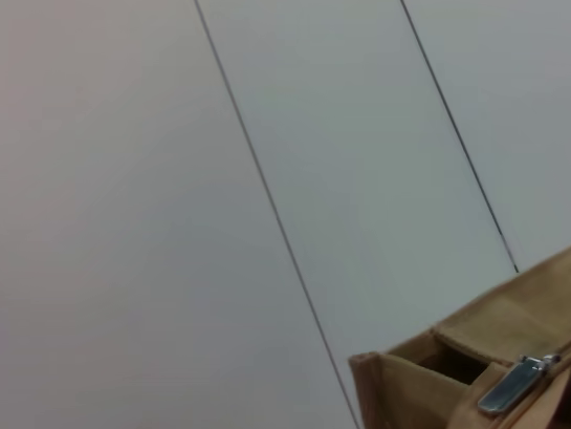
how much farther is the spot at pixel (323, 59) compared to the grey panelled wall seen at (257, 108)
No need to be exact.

107 mm more distance.

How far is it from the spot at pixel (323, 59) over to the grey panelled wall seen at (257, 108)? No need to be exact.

About 149 mm apart.

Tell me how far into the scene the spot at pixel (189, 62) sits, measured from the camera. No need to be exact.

It's 588 mm away.

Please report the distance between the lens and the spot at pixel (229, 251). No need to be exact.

The camera is 544 mm from the spot at pixel (229, 251).

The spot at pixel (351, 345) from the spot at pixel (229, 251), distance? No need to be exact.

Roughly 155 mm in a straight line.

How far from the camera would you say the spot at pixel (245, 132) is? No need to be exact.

Around 610 mm.

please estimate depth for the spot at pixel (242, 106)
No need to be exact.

Somewhere near 617 mm.

